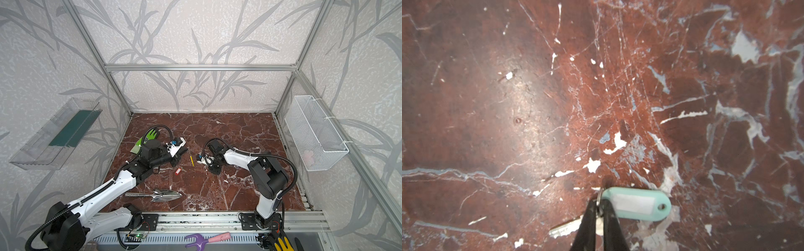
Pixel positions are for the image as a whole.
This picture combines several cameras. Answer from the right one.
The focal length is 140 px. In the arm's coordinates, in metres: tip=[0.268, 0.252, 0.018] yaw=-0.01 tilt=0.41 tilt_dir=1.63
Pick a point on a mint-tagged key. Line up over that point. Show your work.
Mint-tagged key: at (637, 203)
Where the gripper would land: (596, 198)
Gap right in the image ≈ 0.028 m
Gap up in the image ≈ -0.002 m
Image right, in the arm's axes = (cos(yaw), sin(yaw)) = (cos(-0.01), sin(-0.01)) = (1.000, -0.010)
Image up, in the arm's axes = (-sin(yaw), cos(yaw)) = (0.010, 1.000)
Move = gap right × image right + gap up × image up = 0.028 × (1.000, -0.010) + (-0.002) × (0.010, 1.000) = (0.028, -0.002) m
Target = tip + move = (0.268, 0.252) + (0.028, -0.002) = (0.296, 0.250) m
Length of the move = √(0.028² + (-0.002)²) = 0.028 m
Lined up before the move (within 0.02 m)? 0.028 ≥ 0.02, so no
